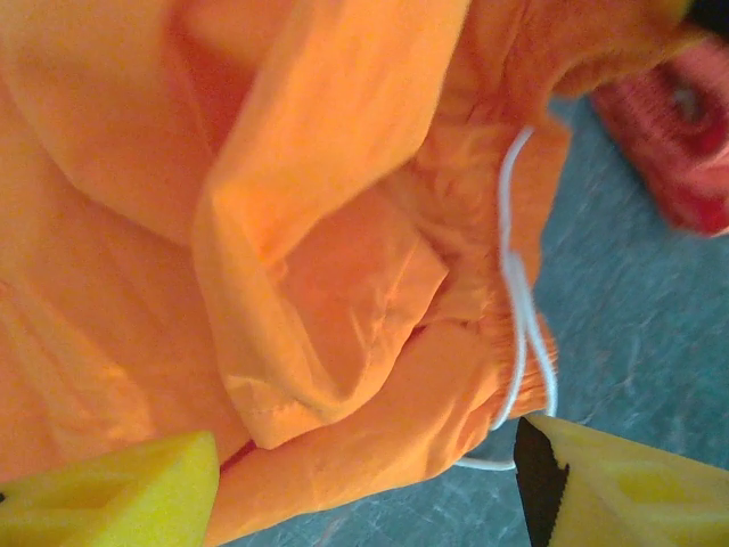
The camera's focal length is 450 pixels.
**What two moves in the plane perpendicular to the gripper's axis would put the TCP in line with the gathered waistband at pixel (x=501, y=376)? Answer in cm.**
right: 6.6 / down: 6.5

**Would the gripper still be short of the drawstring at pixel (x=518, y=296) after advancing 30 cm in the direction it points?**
no

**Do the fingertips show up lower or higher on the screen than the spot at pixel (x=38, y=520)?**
higher

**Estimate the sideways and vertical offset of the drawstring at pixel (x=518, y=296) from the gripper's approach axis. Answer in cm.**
right: 7.5 / down: 3.2

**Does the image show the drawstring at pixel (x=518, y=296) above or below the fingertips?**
above

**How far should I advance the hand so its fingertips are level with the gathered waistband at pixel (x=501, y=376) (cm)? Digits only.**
10.3

